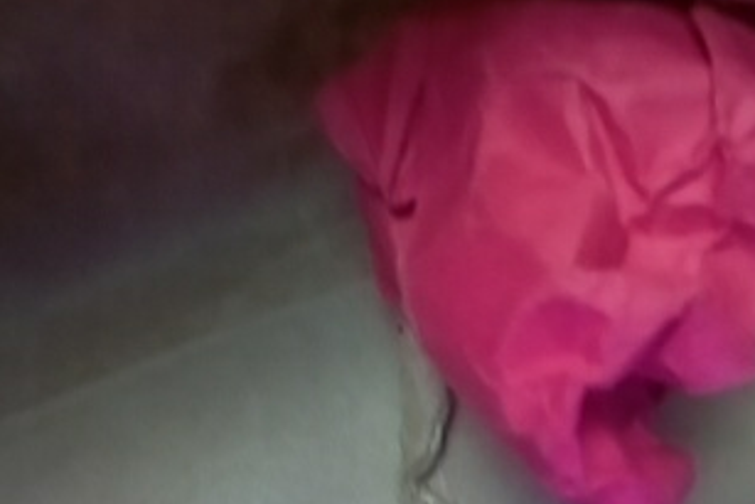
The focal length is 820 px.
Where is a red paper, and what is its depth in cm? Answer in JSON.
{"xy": [608, 183], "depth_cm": 6.4}
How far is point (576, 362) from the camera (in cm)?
6.1
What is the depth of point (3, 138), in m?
0.092
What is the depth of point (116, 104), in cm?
9.6
